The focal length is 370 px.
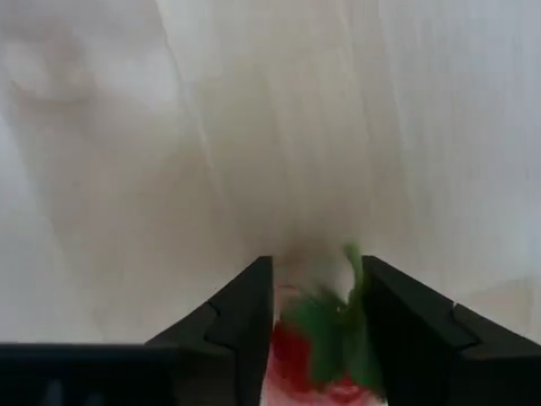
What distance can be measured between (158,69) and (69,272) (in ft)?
0.20

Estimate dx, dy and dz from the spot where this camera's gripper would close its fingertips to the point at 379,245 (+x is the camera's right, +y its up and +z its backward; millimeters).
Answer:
(23, 7, -4)

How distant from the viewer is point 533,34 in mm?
105

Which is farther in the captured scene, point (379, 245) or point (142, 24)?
point (379, 245)

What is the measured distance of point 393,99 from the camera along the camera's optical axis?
10.4 cm

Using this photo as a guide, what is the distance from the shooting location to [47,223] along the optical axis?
9.7 centimetres

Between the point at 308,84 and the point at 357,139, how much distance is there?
2.1 cm

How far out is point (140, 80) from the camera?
0.09 m

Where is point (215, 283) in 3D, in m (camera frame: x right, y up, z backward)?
(-0.016, -0.024, -0.108)

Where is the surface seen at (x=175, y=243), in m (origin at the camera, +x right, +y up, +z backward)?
(-0.027, -0.011, -0.104)

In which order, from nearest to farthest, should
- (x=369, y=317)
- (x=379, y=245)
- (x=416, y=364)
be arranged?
(x=416, y=364)
(x=369, y=317)
(x=379, y=245)

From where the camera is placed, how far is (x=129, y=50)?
0.298 feet

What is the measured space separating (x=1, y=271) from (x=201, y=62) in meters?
0.08

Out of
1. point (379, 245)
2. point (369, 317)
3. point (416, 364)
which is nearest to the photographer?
point (416, 364)

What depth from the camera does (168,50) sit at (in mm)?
92

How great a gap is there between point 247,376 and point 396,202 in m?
0.07

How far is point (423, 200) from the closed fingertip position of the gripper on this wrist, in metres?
0.04

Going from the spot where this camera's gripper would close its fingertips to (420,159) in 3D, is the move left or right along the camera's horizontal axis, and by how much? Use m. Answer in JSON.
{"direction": "right", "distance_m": 0.034}

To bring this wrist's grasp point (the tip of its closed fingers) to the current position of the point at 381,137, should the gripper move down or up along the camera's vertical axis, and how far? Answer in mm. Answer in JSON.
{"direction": "up", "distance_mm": 39}

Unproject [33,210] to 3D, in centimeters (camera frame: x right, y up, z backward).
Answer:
(-6.2, -0.2, -9.6)

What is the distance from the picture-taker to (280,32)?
95mm

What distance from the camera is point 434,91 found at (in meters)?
0.10

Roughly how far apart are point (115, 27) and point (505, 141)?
116 mm

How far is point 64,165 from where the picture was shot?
9.5 centimetres

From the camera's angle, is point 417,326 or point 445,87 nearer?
point 417,326

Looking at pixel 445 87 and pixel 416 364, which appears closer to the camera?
pixel 416 364
